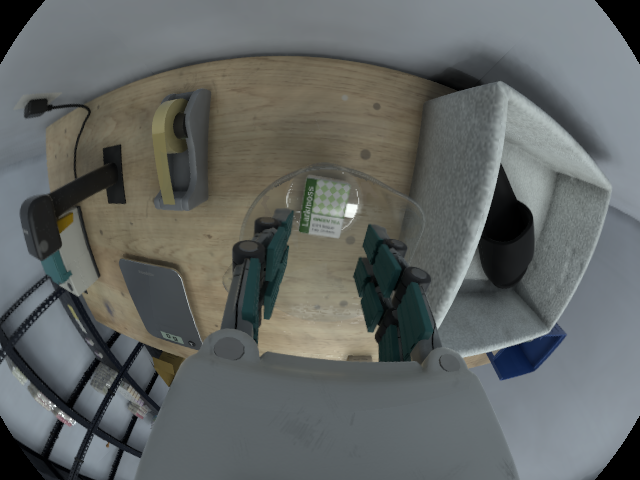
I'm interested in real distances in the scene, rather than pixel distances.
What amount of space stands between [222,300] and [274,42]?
1.267 ft

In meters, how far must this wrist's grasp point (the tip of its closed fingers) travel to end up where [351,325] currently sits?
0.267

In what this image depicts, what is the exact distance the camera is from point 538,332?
217 millimetres

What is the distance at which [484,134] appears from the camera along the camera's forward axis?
12.0 centimetres

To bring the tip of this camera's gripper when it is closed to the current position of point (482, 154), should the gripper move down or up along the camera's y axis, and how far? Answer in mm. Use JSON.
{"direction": "up", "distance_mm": 77}

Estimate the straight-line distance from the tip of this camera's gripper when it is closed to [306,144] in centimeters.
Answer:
16.2

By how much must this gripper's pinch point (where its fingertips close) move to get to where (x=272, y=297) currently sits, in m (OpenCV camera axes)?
(-0.029, 0.018, -0.036)

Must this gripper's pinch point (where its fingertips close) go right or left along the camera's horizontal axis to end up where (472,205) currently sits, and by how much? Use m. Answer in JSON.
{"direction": "right", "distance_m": 0.114}

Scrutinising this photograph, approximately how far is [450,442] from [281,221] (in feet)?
0.419

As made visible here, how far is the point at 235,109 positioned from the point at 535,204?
0.498 meters

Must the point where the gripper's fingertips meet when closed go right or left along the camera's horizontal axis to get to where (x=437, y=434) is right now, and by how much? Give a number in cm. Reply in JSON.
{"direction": "right", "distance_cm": 2.1}

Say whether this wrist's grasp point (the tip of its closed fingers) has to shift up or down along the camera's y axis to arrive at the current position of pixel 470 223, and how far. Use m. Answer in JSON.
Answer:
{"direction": "up", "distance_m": 0.025}

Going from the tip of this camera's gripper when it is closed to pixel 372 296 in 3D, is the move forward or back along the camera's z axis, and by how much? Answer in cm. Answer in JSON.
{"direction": "back", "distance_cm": 2.2}

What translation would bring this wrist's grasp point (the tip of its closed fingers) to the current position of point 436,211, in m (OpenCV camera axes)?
(0.112, -0.041, 0.048)

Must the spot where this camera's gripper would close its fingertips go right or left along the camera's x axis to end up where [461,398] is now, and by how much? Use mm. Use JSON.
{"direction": "right", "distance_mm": 32}

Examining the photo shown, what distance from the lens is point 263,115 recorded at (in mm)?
230

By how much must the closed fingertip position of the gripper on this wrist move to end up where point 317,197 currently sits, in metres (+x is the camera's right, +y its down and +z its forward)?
(-0.007, -0.060, 0.096)

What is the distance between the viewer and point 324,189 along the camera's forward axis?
24.0 cm

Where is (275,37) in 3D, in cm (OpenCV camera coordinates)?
(-4.5, -20.5, 15.2)

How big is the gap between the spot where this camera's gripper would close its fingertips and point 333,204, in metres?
0.112
